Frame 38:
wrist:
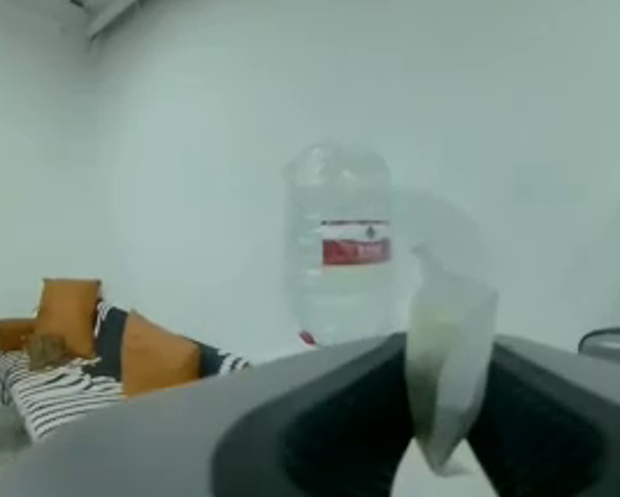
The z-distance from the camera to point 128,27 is 2.39 m.
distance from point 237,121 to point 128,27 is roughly 1.80 m
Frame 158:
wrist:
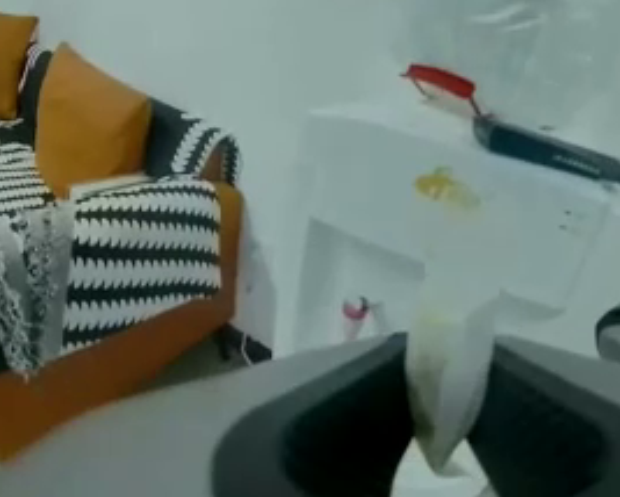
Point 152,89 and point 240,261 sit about 0.54 m from each other.
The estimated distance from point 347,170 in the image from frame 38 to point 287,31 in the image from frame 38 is 0.89 m.
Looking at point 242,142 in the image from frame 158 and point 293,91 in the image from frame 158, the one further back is point 242,142 in the image from frame 158.
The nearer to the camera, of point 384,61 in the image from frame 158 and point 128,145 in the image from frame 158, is point 384,61 in the image from frame 158.
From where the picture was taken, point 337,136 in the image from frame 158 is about 0.29 m away.
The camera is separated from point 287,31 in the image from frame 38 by 1.31 m.
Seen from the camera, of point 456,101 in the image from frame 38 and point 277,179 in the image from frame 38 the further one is point 277,179 in the image from frame 38.
